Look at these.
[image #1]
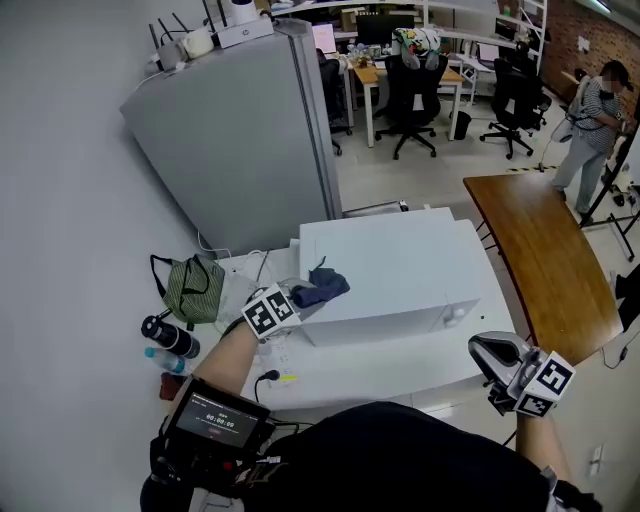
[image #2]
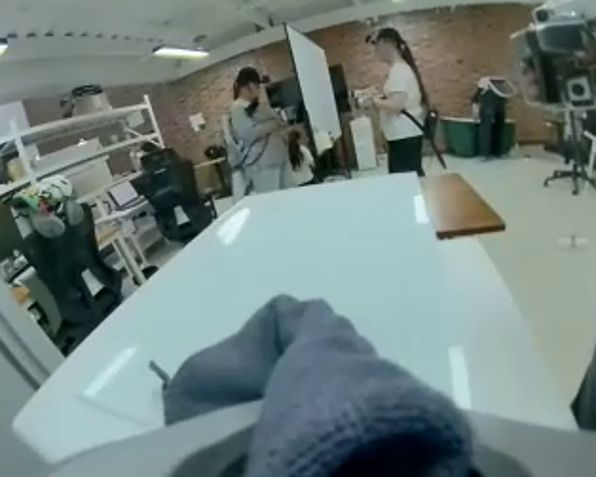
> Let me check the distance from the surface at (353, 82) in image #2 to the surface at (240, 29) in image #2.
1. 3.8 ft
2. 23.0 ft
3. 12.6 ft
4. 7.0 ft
4
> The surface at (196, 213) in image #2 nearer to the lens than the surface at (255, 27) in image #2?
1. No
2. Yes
2
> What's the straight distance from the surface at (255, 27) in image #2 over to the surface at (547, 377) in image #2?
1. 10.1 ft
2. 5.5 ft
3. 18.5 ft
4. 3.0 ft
3
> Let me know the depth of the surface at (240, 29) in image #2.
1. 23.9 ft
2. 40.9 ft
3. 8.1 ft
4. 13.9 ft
4
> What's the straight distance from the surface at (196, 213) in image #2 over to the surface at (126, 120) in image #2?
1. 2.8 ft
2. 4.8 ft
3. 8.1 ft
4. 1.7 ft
3
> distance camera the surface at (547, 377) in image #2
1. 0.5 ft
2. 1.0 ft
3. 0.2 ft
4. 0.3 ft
2
